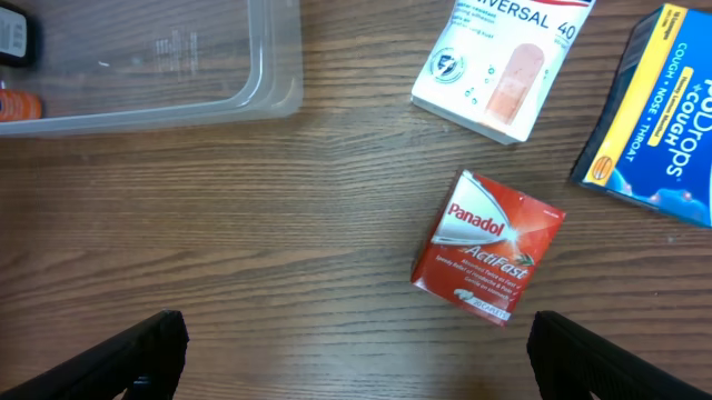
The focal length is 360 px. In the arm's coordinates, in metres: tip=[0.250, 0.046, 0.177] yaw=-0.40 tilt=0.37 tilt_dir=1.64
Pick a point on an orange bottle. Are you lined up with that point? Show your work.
Orange bottle: pixel (20, 105)
Spot straight below the gripper: (396, 220)
Offset right in the picture: about -0.328 m
Offset up in the picture: about 0.093 m
Picture right, in the arm's axes = (cos(yaw), sin(yaw)) = (cos(-0.40), sin(-0.40)) = (0.921, -0.389)
Picture up, in the arm's axes = (-sin(yaw), cos(yaw)) = (0.389, 0.921)
Move = offset right * picture right + offset up * picture up = -0.328 * (0.921, -0.389) + 0.093 * (0.389, 0.921) = (-0.266, 0.213) m
Target = tip + move = (0.250, 0.046) + (-0.266, 0.213) = (-0.016, 0.259) m
Length of the move = sqrt((-0.266)^2 + 0.213^2) = 0.341 m
Lined up (within 0.02 m)? 0.341 >= 0.02, so no
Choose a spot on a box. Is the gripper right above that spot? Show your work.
Box: pixel (493, 233)
Spot straight below the gripper: (396, 220)
Offset right in the picture: about 0.066 m
Offset up in the picture: about -0.002 m
Picture right, in the arm's axes = (cos(yaw), sin(yaw)) = (cos(-0.40), sin(-0.40)) = (0.921, -0.389)
Picture up, in the arm's axes = (-sin(yaw), cos(yaw)) = (0.389, 0.921)
Move = offset right * picture right + offset up * picture up = 0.066 * (0.921, -0.389) + (-0.002) * (0.389, 0.921) = (0.060, -0.028) m
Target = tip + move = (0.250, 0.046) + (0.060, -0.028) = (0.310, 0.018) m
Length of the move = sqrt(0.060^2 + (-0.028)^2) = 0.066 m
Lined up (within 0.02 m)? 0.066 >= 0.02, so no
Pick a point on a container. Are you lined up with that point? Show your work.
Container: pixel (151, 62)
Spot straight below the gripper: (396, 220)
Offset right in the picture: about -0.211 m
Offset up in the picture: about 0.129 m
Picture right, in the arm's axes = (cos(yaw), sin(yaw)) = (cos(-0.40), sin(-0.40)) = (0.921, -0.389)
Picture up, in the arm's axes = (-sin(yaw), cos(yaw)) = (0.389, 0.921)
Move = offset right * picture right + offset up * picture up = -0.211 * (0.921, -0.389) + 0.129 * (0.389, 0.921) = (-0.144, 0.201) m
Target = tip + move = (0.250, 0.046) + (-0.144, 0.201) = (0.106, 0.247) m
Length of the move = sqrt((-0.144)^2 + 0.201^2) = 0.247 m
Lined up (within 0.02 m)? 0.247 >= 0.02, so no
